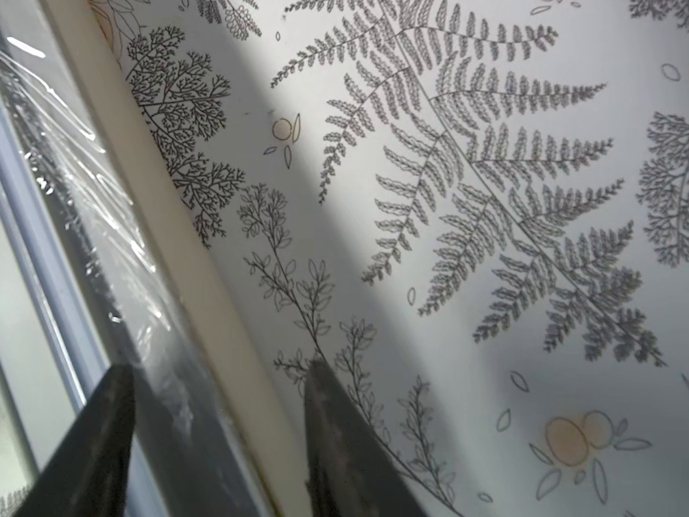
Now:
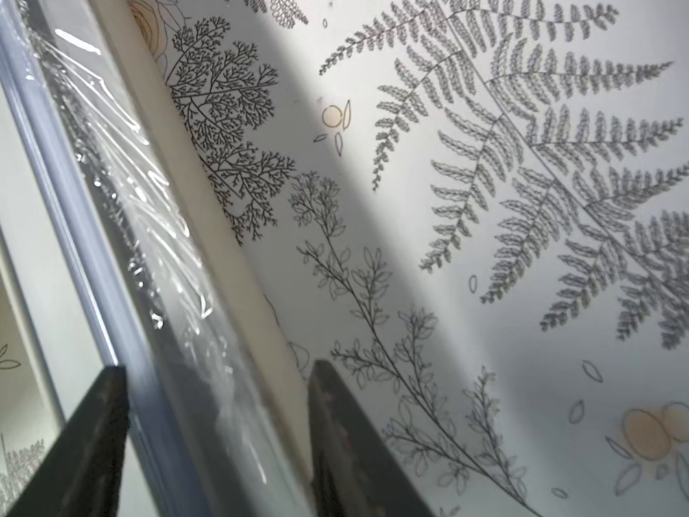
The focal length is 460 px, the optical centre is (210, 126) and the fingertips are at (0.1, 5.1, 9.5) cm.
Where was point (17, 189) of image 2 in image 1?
out of view
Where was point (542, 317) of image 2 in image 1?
[475, 329]
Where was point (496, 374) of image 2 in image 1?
[429, 383]
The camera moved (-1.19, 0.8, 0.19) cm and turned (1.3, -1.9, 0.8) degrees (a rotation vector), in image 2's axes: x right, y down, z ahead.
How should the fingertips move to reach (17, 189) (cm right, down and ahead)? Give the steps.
Match in image 1: out of view, so can't triangulate
Depth ≈ 12.3 cm
Right of the camera = (x − centre x) × depth / focal length = (17 − 210) × 12.3 / 460 = -5.2 cm
Down from the camera = (y − centre y) × depth / focal length = (189 − 126) × 12.3 / 460 = 1.7 cm
Offset = (right, down, depth) − fingertips = (-5.2, 1.7, 12.3) − (0.1, 5.1, 9.5) = (-5.3, -3.4, 2.8) cm
Would the fingertips close on that exact spot? no
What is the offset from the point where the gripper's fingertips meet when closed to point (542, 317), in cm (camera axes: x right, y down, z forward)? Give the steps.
Match in image 1: (475, 329)
Lens distortion: small
With the camera's turn undone = (475, 329) rotated by (-1.3, 1.9, -0.8) degrees = (502, 342)
Shift in x = 502 − 542 = -40 px
Pixels from centre = 502 − 210 = 292 px
Depth = (focal length × move right − pixels from centre × move ahead) / shift = (460 × (-1.19) − 292 × 0.19) / (-40) = (-547.4 − 55.48) / (-40) = -602.88 / (-40) = 15.1 cm
Right of the camera ≈ 10.9 cm
Down from the camera ≈ 5.8 cm
Offset = (right, down, depth) − fingertips = (10.9, 5.8, 15.1) − (0.1, 5.1, 9.5) = (10.8, 0.7, 5.6) cm
Would the fingertips close on that exact spot? no
